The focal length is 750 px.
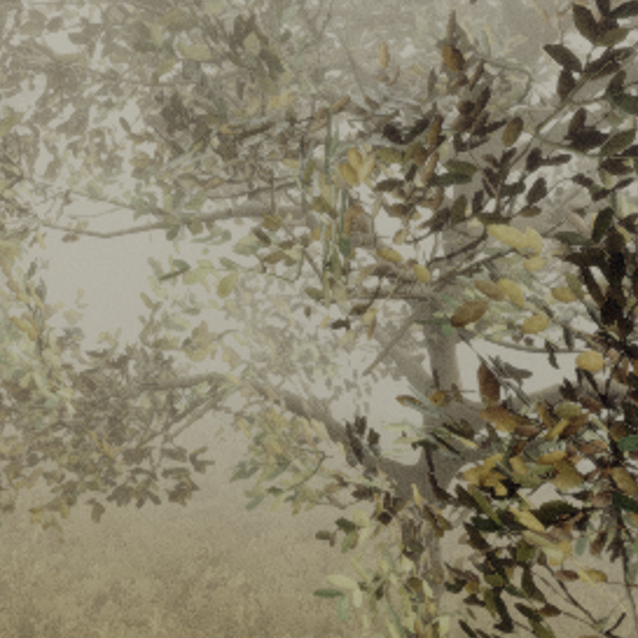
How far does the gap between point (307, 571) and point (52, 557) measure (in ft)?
13.3

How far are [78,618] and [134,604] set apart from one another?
752mm

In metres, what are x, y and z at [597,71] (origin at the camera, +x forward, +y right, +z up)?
(3.14, 1.16, 1.04)

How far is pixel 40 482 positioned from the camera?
1462cm

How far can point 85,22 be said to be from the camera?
23.8 ft

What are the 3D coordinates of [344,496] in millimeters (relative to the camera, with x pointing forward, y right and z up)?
(18352, 599, -4296)

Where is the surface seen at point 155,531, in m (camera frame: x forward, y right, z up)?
(13.07, -2.87, -3.69)

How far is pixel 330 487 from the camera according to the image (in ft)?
18.9

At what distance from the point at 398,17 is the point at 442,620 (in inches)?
267

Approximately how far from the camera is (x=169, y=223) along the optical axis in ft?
18.8

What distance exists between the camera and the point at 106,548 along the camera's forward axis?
10.8 m

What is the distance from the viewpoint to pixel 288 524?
47.2 ft

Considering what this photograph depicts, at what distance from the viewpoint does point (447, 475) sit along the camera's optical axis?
8.16m

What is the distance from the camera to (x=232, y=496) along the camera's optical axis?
643 inches

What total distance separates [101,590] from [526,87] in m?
8.12

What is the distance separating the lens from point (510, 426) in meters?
3.39

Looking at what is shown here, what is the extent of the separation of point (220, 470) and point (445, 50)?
1582 cm

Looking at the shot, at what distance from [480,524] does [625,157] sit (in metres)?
1.80
